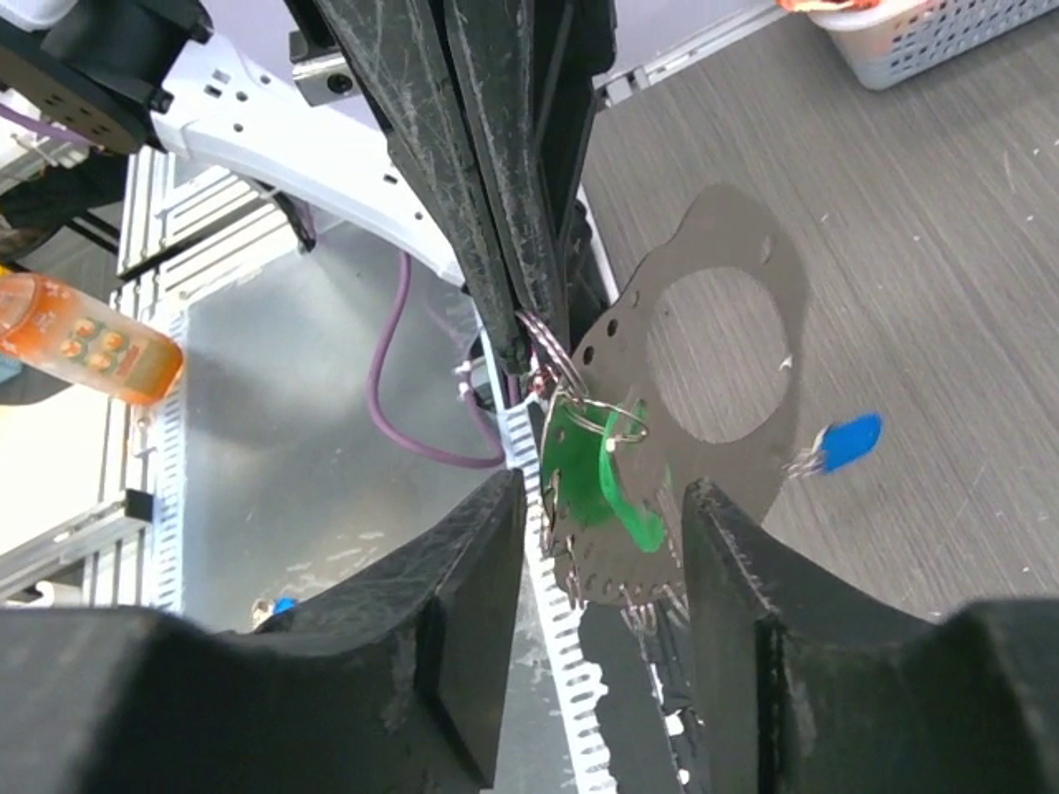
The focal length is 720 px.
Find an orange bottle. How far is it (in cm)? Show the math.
Position in the image: (52, 326)
Opposite edges: (32, 366), (70, 289)
Span in the image = sqrt((70 - 32)**2 + (366 - 289)**2) = 86 px
Real span ~ 7.6 cm
Depth = focal length * real span / span in the image = 720 * 7.6 / 86 = 63.6 cm
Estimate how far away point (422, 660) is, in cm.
7.1
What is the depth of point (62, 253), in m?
1.993
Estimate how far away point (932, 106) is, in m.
0.549
